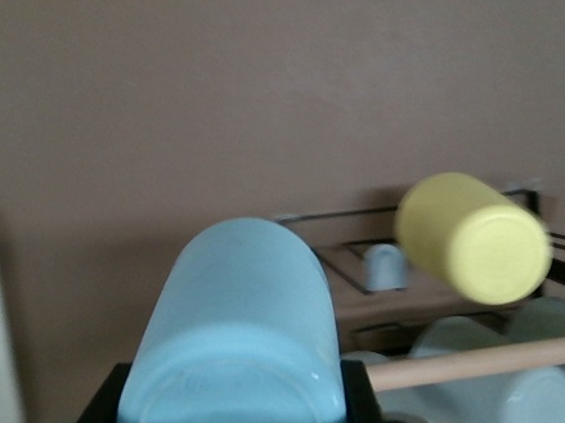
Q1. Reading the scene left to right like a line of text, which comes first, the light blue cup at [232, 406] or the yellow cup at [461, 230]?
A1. the light blue cup

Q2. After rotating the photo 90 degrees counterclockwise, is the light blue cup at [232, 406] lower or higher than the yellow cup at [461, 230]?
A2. lower

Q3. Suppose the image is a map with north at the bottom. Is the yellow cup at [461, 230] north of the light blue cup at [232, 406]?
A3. no

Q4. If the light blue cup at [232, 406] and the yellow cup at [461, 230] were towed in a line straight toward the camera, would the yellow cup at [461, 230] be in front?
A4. no

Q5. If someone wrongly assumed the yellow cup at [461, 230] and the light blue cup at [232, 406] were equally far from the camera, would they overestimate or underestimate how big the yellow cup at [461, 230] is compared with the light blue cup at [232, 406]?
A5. underestimate

